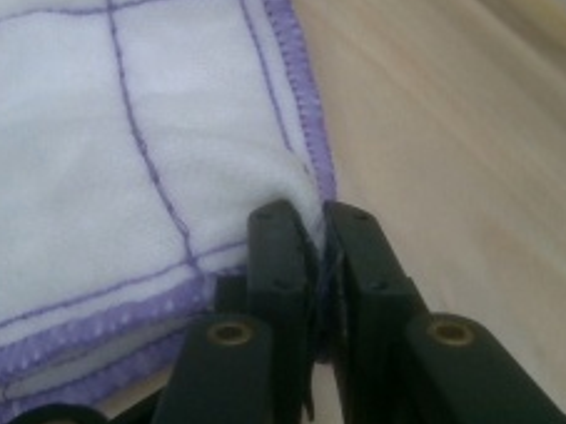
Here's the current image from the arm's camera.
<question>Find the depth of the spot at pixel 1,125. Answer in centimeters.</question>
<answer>The depth is 12.0 cm.</answer>
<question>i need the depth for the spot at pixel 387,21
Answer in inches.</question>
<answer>Maybe 5.9 in.</answer>
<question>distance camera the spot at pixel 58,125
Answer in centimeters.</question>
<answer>That's 11.9 cm.</answer>
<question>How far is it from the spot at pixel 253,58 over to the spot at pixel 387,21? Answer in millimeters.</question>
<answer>Close to 43 mm.</answer>
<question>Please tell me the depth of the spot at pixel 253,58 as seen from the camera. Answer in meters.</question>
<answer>0.132 m.</answer>
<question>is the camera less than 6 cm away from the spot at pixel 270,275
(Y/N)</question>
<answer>N</answer>
